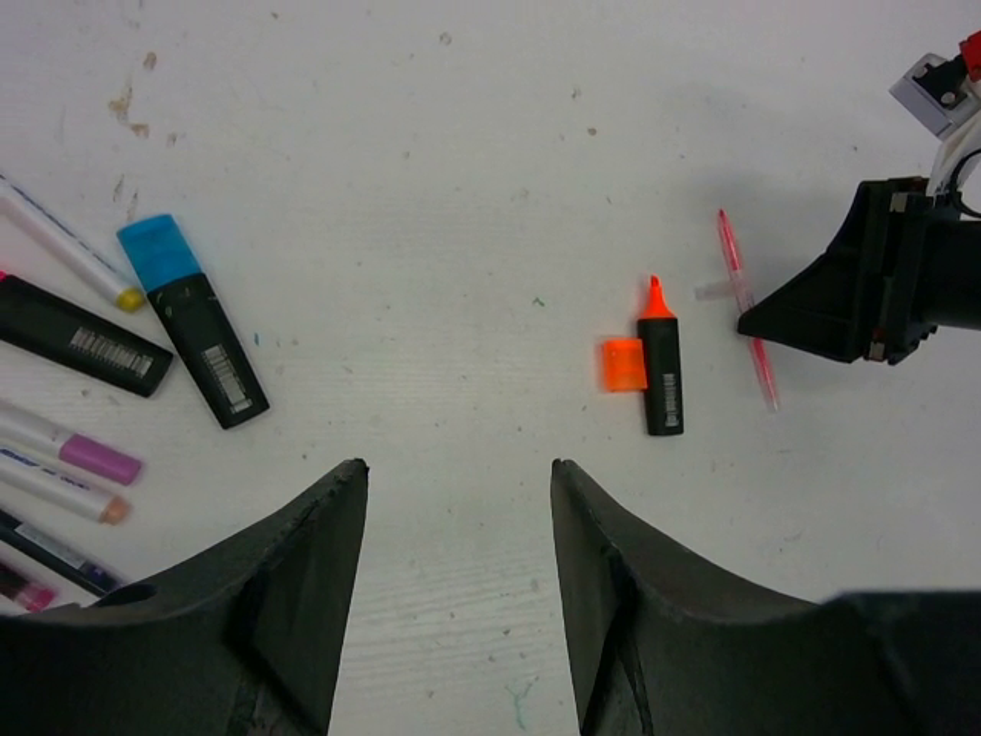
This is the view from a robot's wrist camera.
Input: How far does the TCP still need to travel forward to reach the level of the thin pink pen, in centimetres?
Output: 26.1 centimeters
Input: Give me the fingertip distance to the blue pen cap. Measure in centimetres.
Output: 21.2 centimeters
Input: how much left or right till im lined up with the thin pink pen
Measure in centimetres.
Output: right: 17.1 centimeters
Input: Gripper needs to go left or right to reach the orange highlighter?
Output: right
